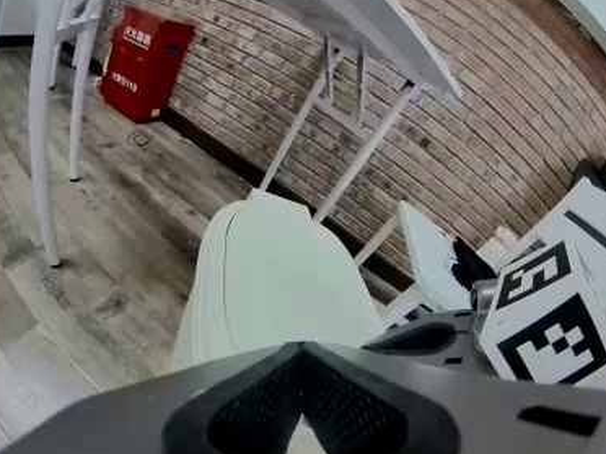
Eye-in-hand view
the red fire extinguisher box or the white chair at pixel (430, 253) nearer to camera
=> the white chair
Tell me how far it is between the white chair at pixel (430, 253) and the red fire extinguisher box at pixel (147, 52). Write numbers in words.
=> one hundred thirty-four centimetres
